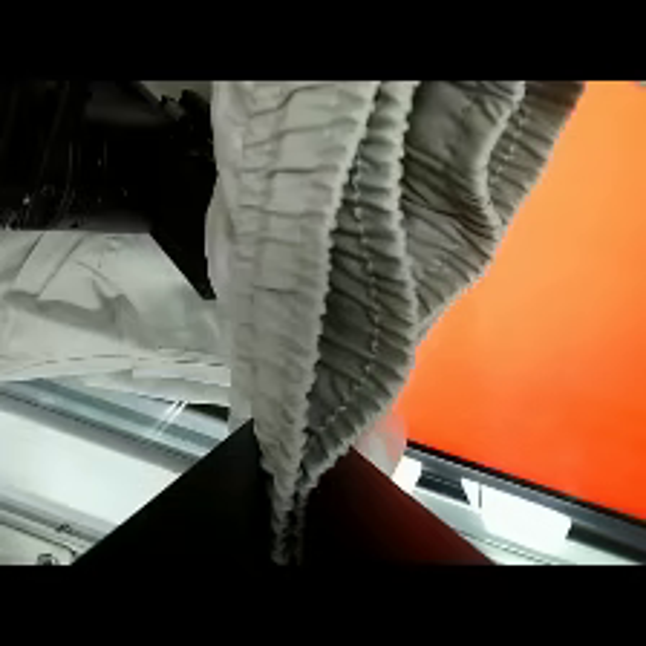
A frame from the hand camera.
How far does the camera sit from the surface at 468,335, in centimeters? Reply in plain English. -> The z-distance from the camera to the surface at 468,335 is 37.5 cm.
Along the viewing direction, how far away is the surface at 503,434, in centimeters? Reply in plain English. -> In camera coordinates, the surface at 503,434 has a depth of 39.1 cm.
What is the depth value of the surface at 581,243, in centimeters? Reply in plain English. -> The surface at 581,243 has a depth from the camera of 34.1 cm.
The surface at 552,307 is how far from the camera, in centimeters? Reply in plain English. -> The estimated depth of the surface at 552,307 from the camera is 35.7 cm.
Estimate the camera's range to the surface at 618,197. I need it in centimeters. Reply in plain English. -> The depth at the surface at 618,197 is 32.9 cm.
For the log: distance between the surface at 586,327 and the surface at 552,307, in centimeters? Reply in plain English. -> The surface at 586,327 and the surface at 552,307 sit about 2.1 cm from each other.
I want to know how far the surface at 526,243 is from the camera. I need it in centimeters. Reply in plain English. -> The surface at 526,243 appears at a camera distance of 34.9 cm.
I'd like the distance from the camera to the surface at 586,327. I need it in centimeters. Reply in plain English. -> The distance from the camera to the surface at 586,327 is 35.5 cm.
